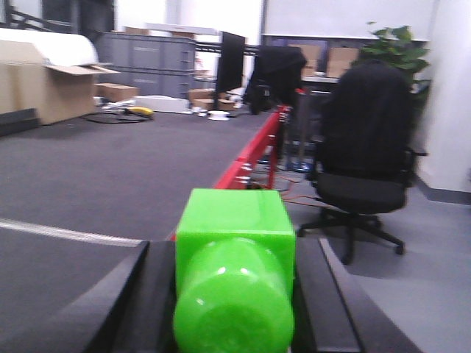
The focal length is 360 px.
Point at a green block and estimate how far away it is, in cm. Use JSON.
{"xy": [236, 276], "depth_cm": 8.1}
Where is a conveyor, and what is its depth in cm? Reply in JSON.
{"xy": [110, 169], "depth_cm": 112.8}
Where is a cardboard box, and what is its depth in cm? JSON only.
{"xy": [44, 89], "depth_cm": 165.8}
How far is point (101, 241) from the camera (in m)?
0.701
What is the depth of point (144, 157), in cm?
126.4
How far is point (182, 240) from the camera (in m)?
0.093
